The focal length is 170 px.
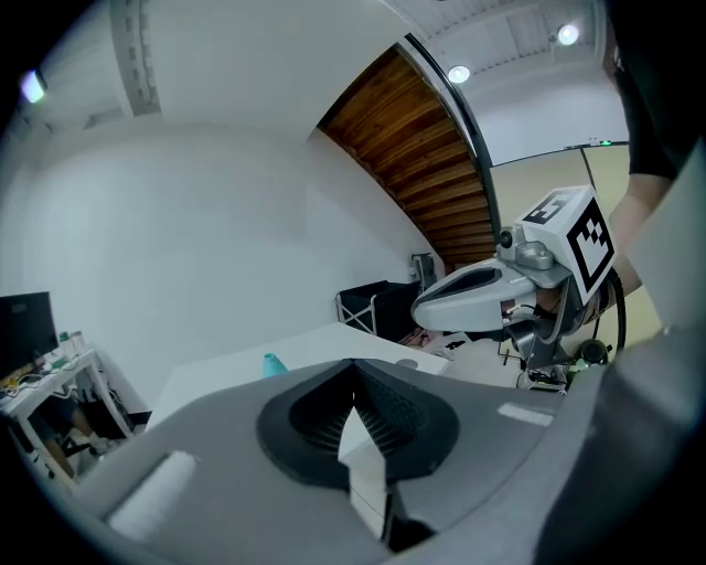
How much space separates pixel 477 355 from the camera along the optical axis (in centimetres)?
133.5

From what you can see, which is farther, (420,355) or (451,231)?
(451,231)

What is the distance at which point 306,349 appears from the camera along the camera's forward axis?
603 mm

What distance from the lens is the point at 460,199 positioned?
1.95 metres

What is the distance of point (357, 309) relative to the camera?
53.87 inches

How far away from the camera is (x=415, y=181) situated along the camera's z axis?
1.95 metres

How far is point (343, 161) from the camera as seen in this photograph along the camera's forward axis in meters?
1.70

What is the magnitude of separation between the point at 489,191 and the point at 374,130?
54.30 inches

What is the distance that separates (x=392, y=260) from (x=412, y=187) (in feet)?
3.45

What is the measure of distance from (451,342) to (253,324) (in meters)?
2.06

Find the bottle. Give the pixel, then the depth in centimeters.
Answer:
[271,363], 27.8 centimeters

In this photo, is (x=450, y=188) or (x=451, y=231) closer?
(x=450, y=188)

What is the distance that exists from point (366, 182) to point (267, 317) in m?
1.90

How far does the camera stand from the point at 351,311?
1443 millimetres

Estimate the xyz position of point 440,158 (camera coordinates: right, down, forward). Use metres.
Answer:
(0.955, -1.319, 1.447)

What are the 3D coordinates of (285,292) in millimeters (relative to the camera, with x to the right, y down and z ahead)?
(-573, 117, 1342)

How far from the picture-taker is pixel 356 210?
5.994ft

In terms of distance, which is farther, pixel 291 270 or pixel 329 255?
pixel 329 255
